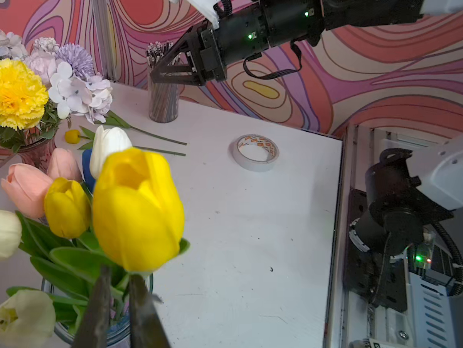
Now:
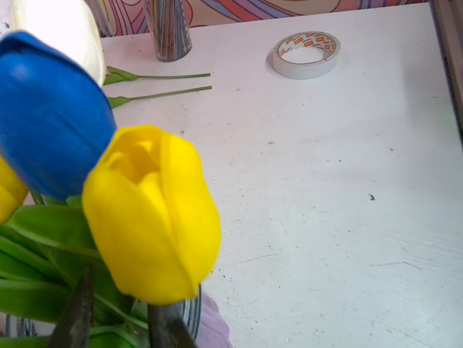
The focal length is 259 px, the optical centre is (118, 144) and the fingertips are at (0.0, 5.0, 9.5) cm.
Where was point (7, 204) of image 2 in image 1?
[82, 230]
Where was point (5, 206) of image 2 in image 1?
[82, 231]
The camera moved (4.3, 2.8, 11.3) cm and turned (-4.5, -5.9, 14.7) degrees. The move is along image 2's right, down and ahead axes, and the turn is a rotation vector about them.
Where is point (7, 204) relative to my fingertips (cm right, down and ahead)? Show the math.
Same point in image 1: (82, 230)
Lens distortion: small
Corrected for the turn = (82, 230) rotated by (4.5, 5.9, -14.7) degrees = (129, 211)
Parallax in x = 129 - 7 = 122 px
Pixels from centre = 129 - 118 = 11 px
Depth = (focal length × move right - pixels from centre × move ahead) / parallax = (259 × 4.3 - 11 × 11.3) / 122 = (1113.7 - 124.3) / 122 = 989.4 / 122 = 8.1 cm
Right of the camera = (x - centre x) × depth / focal length = (7 - 118) × 8.1 / 259 = -3.5 cm
Down from the camera = (y - centre y) × depth / focal length = (204 - 144) × 8.1 / 259 = 1.9 cm
From the fingertips = (right, down, depth) - fingertips = (-3.5, 1.9, 8.1) - (0.0, 5.0, 9.5) = (-3.5, -3.1, -1.4) cm
Would closing now pinch that exact spot? no
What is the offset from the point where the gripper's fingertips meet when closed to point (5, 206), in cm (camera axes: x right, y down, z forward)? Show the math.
Same point in image 1: (82, 231)
Lens distortion: small
Corrected for the turn = (82, 231) rotated by (4.5, 5.9, -14.7) degrees = (129, 211)
Parallax in x = 129 - 5 = 124 px
Pixels from centre = 129 - 118 = 11 px
Depth = (focal length × move right - pixels from centre × move ahead) / parallax = (259 × 4.3 - 11 × 11.3) / 124 = (1113.7 - 124.3) / 124 = 989.4 / 124 = 8.0 cm
Right of the camera = (x - centre x) × depth / focal length = (5 - 118) × 8.0 / 259 = -3.5 cm
Down from the camera = (y - centre y) × depth / focal length = (206 - 144) × 8.0 / 259 = 1.9 cm
From the fingertips = (right, down, depth) - fingertips = (-3.5, 1.9, 8.0) - (0.0, 5.0, 9.5) = (-3.5, -3.1, -1.5) cm
Would closing now pinch that exact spot? no
